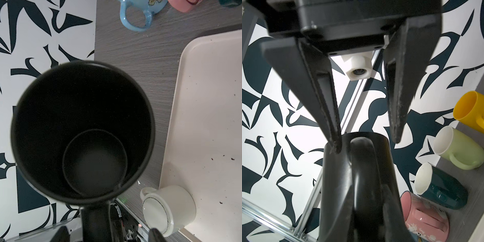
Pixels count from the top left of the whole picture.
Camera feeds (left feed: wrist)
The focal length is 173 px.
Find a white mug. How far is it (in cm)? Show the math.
Pixel: (168, 211)
Endpoints: (143, 214), (195, 206)
Apparent size = sqrt((195 - 143)^2 + (214 - 206)^2) = 53 px
Real size: about 11.1 cm
Distance = focal length * real size / apparent size = 173 * 11.1 / 53 = 36.2 cm
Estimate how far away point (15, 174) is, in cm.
69.1
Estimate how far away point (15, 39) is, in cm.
58.6
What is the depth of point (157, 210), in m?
0.350
